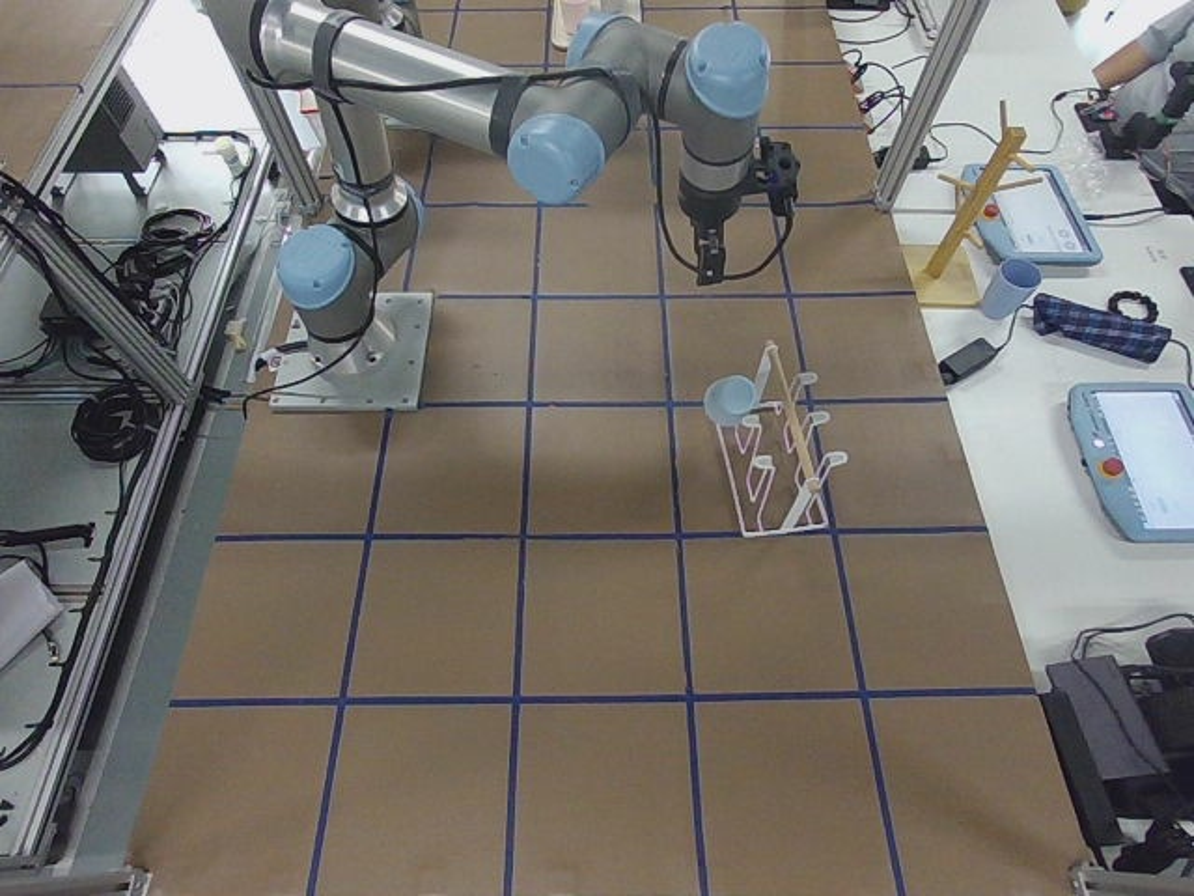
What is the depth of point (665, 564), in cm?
103.6
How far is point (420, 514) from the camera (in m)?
1.083
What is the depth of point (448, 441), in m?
1.147
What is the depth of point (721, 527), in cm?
106.3
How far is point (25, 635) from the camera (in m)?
1.589
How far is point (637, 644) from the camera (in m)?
0.980
